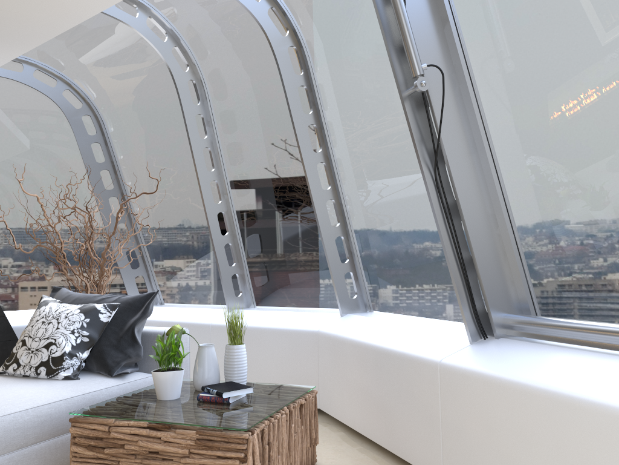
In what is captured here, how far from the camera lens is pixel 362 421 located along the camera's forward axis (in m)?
3.33

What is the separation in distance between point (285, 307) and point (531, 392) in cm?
306

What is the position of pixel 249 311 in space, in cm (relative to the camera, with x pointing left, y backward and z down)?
(54, -483, 71)

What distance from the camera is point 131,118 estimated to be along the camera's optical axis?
5.45 metres

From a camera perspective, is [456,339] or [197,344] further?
[197,344]

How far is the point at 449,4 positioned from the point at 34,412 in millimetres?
2918

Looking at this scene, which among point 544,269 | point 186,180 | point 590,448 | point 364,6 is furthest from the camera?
point 186,180

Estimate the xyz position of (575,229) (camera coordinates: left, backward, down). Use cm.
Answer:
(-115, -231, -1)

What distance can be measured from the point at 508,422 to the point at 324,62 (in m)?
2.73

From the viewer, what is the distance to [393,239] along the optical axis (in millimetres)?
3706

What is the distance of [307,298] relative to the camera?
4.73 metres

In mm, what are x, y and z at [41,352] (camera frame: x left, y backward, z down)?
(1654, -3307, 740)

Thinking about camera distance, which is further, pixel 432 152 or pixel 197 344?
pixel 197 344

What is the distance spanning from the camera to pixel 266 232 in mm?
4805

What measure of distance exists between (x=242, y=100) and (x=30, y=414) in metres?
2.89

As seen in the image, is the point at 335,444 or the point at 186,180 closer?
the point at 335,444

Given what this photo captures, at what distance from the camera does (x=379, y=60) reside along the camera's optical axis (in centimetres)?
327

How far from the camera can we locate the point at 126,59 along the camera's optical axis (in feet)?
16.4

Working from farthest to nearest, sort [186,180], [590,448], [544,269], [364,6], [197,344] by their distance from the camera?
[186,180] > [197,344] > [364,6] > [544,269] > [590,448]

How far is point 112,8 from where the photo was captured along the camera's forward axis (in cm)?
407

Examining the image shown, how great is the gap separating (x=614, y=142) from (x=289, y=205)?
287 cm

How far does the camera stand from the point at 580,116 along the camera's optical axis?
84.4 inches

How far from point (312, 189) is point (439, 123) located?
1612 millimetres
